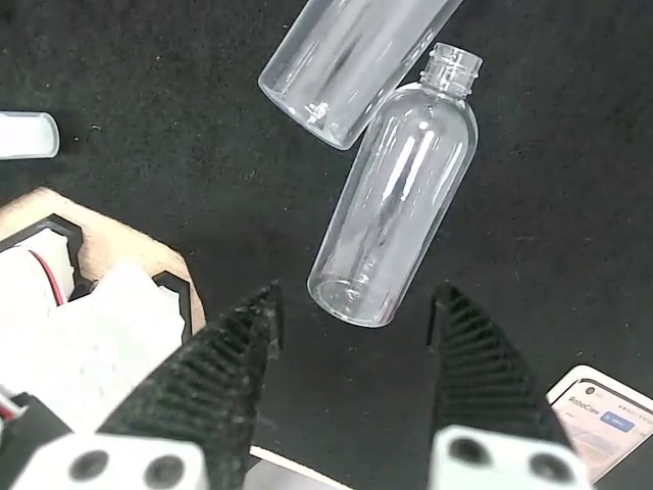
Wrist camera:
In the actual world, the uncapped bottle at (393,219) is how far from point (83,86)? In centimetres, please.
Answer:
13.2
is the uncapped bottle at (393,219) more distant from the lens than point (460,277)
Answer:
no
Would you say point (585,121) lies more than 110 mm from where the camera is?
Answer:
yes
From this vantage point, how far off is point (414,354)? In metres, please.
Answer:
0.247
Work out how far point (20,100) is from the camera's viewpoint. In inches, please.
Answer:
7.2
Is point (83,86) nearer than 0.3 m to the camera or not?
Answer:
yes
